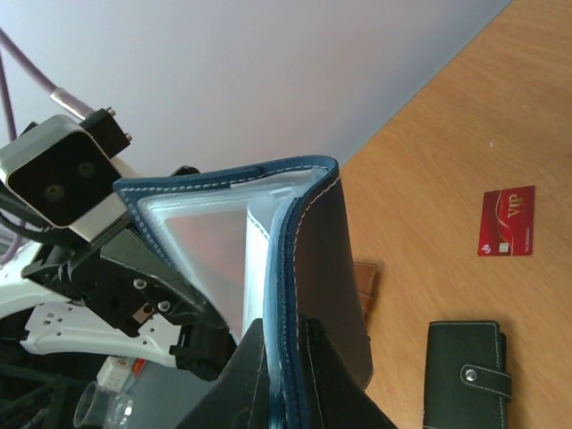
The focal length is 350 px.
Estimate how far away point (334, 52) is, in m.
0.608
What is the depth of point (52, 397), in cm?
304.1
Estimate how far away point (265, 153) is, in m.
0.696
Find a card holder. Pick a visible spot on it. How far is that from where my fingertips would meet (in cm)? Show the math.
Where the fingertips would meet: at (285, 336), depth ~ 9.5 cm
Card holder: at (467, 380), depth ~ 32.1 cm
Forward = object depth - fingertip depth = 32.1 - 9.5 = 22.6 cm
Right of the fingertips ~ 17.0 cm
Down from the fingertips ~ 12.2 cm
Distance = sqrt(forward**2 + right**2 + down**2) = sqrt(22.6**2 + 17.0**2 + 12.2**2) = 30.8 cm
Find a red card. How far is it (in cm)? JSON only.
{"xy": [507, 219], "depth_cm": 39.0}
